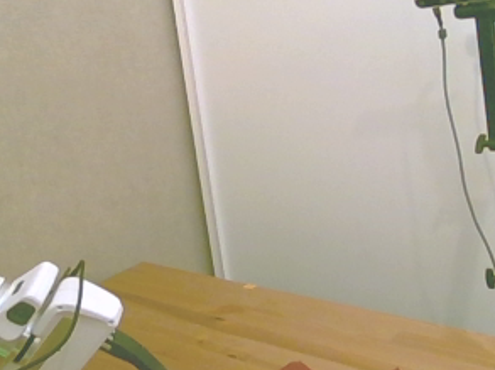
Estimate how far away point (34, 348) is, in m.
0.747
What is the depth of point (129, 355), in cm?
74.8
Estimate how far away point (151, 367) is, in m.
0.762
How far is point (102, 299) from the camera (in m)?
0.724
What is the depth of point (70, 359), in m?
0.746
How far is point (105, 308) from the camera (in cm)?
71.7
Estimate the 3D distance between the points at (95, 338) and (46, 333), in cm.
5.5
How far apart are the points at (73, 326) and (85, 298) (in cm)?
3.8
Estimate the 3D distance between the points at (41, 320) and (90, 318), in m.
0.051
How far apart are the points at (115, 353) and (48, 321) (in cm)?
8.4
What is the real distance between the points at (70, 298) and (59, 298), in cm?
1.0
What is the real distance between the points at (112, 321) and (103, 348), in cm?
4.7
